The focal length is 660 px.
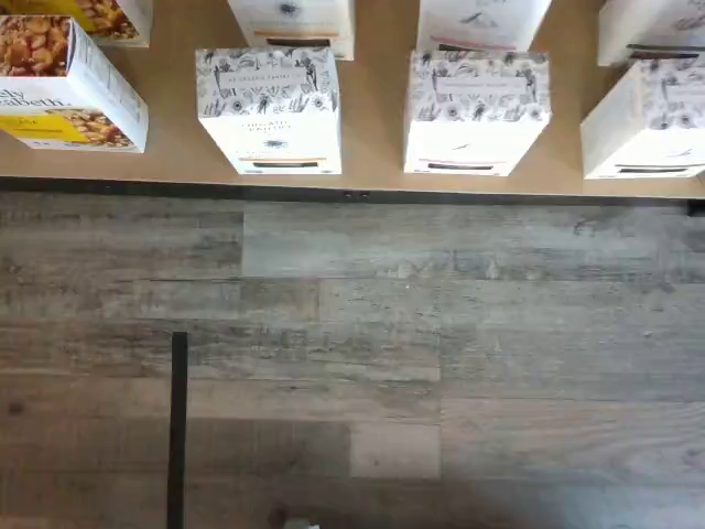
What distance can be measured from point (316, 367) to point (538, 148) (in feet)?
1.204

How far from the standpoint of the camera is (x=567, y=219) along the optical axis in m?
0.826

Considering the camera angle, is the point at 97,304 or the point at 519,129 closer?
the point at 519,129

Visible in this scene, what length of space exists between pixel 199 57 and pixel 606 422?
0.602 metres

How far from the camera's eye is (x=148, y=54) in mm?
785

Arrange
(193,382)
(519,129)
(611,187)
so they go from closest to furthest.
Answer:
(519,129)
(611,187)
(193,382)

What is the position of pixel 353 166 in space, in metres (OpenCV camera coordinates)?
(-0.010, -0.127, 0.768)

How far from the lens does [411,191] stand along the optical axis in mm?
768

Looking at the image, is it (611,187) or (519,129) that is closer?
(519,129)

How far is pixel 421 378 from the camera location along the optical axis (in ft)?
2.632

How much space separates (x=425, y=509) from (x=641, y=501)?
0.252 metres

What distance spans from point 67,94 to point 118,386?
36.3cm

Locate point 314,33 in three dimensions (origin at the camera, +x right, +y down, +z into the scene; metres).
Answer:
(-0.051, -0.263, 0.723)

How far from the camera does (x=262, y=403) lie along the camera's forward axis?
0.804m

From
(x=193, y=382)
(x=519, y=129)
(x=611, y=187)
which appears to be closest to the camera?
(x=519, y=129)

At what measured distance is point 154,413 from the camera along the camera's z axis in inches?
31.68

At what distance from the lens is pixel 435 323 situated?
2.662ft

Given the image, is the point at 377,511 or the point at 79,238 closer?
the point at 377,511

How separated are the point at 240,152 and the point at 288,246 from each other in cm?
17.4

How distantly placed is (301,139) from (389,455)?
15.20 inches

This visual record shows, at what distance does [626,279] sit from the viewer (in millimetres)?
814

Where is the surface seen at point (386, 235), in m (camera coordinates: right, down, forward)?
(0.030, -0.052, 0.829)

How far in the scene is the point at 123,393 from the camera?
0.809 metres
